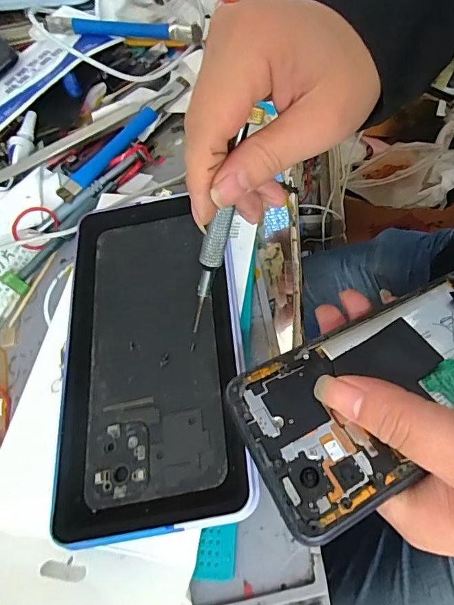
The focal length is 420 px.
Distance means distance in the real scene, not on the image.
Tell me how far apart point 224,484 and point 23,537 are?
10.3 centimetres

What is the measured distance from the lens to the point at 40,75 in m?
0.340

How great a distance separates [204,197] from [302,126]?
54mm

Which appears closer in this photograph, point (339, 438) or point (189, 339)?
point (339, 438)

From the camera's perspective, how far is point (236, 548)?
0.216m

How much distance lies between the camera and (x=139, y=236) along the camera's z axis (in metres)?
0.279

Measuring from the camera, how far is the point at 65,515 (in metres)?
0.221

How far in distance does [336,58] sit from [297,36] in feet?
0.067

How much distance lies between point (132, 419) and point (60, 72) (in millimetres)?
277

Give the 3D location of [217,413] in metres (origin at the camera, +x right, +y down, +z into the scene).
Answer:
(-0.002, 0.054, 0.226)

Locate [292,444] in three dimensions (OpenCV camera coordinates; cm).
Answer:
(2.9, 5.6, 17.7)

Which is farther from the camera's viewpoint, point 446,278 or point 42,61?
point 42,61

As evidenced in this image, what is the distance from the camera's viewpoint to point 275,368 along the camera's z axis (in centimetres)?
20.1

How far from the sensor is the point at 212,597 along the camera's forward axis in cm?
21.1

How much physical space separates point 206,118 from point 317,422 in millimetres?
136

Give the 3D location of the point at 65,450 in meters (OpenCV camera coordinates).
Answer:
(-0.080, 0.072, 0.238)

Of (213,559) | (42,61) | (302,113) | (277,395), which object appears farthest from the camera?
(42,61)

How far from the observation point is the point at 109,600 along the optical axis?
209 mm

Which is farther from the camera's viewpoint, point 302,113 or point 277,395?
point 277,395

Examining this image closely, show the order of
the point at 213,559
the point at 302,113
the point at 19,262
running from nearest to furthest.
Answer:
the point at 302,113 → the point at 213,559 → the point at 19,262

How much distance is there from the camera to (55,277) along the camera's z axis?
0.301m

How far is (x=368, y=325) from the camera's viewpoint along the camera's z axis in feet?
0.681

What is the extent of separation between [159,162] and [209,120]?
0.557ft
